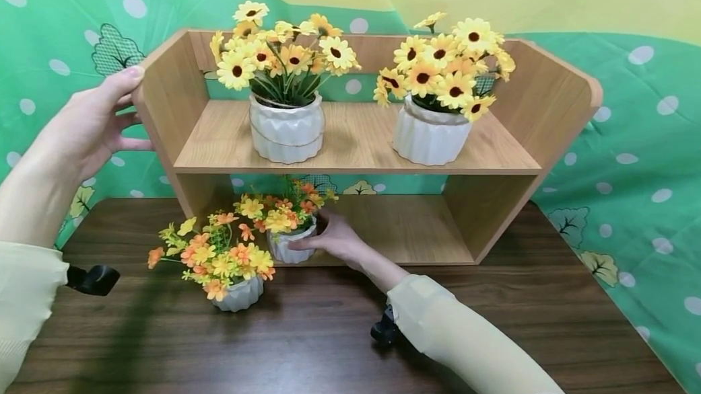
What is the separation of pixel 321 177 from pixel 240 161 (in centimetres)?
30.5

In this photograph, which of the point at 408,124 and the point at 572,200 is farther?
the point at 572,200

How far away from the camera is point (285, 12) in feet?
1.364

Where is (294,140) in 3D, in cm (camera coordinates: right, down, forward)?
(-6.7, -7.5, 37.3)

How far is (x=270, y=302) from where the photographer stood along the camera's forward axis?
523 mm

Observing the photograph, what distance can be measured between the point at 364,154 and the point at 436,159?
0.093 meters

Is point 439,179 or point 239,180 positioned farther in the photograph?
point 439,179

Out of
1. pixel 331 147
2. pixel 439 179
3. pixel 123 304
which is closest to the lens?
pixel 331 147

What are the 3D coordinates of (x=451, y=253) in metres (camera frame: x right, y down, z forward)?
(0.192, 0.119, 0.616)

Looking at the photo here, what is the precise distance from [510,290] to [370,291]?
0.248 metres

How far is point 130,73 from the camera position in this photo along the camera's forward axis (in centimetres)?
29.4

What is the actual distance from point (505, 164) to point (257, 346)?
0.459 m

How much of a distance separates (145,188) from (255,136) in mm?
422

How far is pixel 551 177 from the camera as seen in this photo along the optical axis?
2.191ft

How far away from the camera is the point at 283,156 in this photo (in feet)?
1.260

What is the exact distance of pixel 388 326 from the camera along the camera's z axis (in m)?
0.433

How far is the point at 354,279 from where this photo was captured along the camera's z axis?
1.855 ft

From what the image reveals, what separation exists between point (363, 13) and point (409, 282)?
0.414 m

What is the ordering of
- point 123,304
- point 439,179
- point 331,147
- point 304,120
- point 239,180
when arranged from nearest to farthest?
point 304,120 < point 331,147 < point 123,304 < point 239,180 < point 439,179

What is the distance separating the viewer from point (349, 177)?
2.286 feet

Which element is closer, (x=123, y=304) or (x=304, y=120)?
(x=304, y=120)

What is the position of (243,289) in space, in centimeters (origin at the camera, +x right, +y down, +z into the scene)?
(-16.1, 15.5, 46.6)

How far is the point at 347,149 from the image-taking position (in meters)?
0.430
